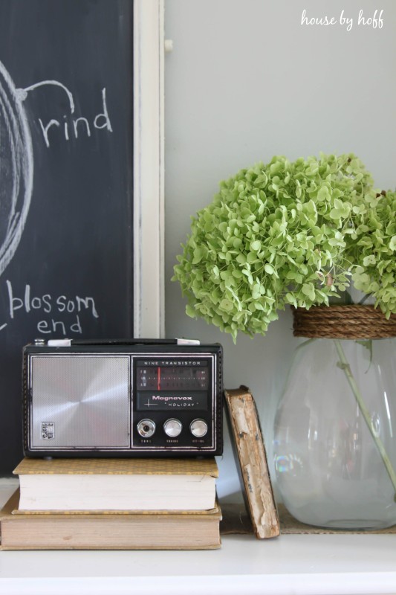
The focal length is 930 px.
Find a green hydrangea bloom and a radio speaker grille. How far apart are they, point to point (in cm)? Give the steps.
Green hydrangea bloom: pixel (273, 240), depth ≈ 86.6 cm
Radio speaker grille: pixel (79, 401), depth ≈ 88.7 cm
Difference in the image plane ≈ 23.7 cm
Depth difference = 88.7 − 86.6 = 2.1 cm
Straight-line distance = √(difference in the image plane² + depth difference²) = √(23.7² + 2.1²) = 23.8 cm
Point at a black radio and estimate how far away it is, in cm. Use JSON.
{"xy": [122, 399], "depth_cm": 88.9}
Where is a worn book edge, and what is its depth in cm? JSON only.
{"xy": [252, 462], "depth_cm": 88.1}
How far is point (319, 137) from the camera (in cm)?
106.4
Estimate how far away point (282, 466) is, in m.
0.943
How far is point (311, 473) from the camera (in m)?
0.927
